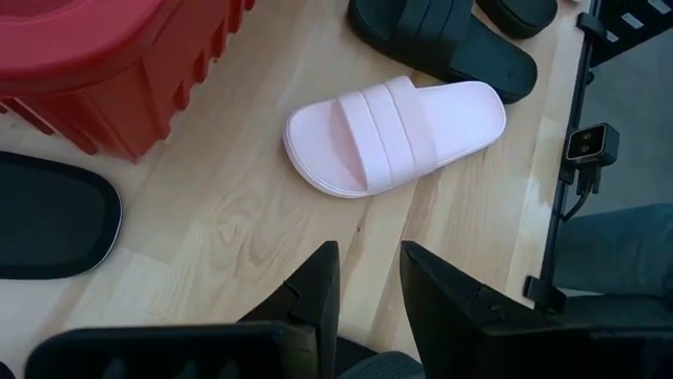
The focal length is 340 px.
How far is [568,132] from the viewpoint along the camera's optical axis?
1.482 feet

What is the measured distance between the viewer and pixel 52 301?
24.8cm

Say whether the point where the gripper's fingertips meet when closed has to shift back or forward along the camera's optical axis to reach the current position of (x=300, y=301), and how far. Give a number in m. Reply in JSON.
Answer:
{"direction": "back", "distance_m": 0.043}

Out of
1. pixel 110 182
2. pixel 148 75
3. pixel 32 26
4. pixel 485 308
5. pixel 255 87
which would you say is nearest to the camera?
pixel 485 308

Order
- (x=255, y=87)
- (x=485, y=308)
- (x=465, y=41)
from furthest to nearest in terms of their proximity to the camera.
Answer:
(x=465, y=41) → (x=255, y=87) → (x=485, y=308)

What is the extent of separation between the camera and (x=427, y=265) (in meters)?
0.085

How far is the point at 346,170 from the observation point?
0.314 metres

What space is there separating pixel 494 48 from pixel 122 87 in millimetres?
390

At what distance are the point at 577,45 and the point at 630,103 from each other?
1743 millimetres

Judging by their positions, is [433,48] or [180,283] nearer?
[180,283]

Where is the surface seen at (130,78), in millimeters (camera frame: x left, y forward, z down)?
(115, 186, -63)

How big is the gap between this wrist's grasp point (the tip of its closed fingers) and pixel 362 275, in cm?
22.5

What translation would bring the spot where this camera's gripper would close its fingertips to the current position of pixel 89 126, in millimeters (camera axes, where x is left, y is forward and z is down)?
(163, 97, -60)

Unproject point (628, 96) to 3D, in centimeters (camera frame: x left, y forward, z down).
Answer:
(-151.5, 176.5, -50.7)

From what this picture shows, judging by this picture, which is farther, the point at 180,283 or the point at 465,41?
the point at 465,41

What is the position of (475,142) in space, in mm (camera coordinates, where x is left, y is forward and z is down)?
(-147, 366, -54)

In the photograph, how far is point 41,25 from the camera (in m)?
0.124

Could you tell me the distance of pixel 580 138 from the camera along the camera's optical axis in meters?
0.428

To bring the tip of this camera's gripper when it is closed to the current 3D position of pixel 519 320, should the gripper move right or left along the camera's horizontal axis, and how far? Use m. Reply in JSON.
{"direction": "right", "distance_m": 0.021}

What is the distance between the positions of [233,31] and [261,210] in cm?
17.2

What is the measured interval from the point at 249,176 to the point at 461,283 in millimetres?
262

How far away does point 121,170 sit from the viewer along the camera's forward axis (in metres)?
0.278

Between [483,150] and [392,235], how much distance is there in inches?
6.30

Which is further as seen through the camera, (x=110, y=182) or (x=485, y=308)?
(x=110, y=182)

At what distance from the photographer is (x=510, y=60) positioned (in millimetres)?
406

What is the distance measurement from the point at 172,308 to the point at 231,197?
102 mm

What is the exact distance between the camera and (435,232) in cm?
36.1
